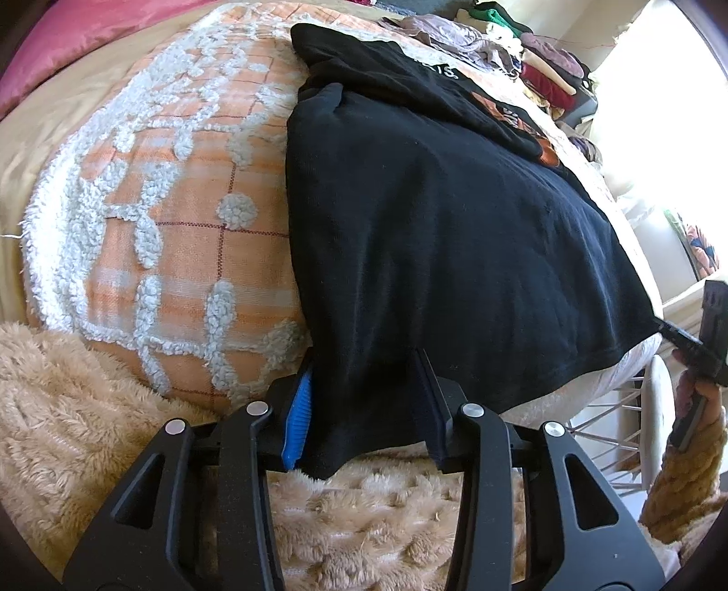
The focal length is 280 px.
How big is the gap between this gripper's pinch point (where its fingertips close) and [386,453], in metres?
0.059

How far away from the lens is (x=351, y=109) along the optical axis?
0.144 meters

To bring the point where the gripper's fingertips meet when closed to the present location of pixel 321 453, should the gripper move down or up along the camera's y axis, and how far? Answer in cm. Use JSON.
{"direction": "down", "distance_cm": 3.4}

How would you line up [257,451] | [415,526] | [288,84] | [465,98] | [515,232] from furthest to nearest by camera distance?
[465,98], [288,84], [515,232], [415,526], [257,451]

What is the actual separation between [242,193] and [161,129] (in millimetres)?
78

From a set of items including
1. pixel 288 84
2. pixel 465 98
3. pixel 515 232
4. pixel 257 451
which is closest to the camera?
pixel 257 451

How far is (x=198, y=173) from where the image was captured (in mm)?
112

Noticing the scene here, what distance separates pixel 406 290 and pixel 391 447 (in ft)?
0.262

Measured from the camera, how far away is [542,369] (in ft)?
0.498

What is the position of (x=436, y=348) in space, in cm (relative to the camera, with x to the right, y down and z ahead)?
(3.3, 2.7, 12.3)

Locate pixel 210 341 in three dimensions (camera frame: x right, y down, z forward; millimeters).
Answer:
(-63, 21, 102)

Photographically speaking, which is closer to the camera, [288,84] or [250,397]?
[250,397]

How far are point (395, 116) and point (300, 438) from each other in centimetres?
19.8

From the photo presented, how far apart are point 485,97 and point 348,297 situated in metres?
0.429

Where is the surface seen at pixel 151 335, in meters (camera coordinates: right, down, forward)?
(-0.089, 0.019, 0.092)

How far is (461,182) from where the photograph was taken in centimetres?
14.9

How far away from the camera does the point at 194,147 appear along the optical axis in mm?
115

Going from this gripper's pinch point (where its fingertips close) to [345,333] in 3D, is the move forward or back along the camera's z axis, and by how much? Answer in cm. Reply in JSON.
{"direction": "back", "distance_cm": 2.6}

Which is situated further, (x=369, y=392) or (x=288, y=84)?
(x=288, y=84)

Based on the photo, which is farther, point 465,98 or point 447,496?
point 465,98

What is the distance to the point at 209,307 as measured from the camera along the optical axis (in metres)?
0.103

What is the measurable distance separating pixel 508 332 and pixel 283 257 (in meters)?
0.124

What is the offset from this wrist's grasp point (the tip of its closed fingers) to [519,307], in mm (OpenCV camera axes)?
(93, -24, 18)

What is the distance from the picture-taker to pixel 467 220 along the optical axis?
144 mm

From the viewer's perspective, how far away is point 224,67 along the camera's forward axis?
168mm

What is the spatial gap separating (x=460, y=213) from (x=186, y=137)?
159mm

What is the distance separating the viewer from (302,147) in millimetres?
110
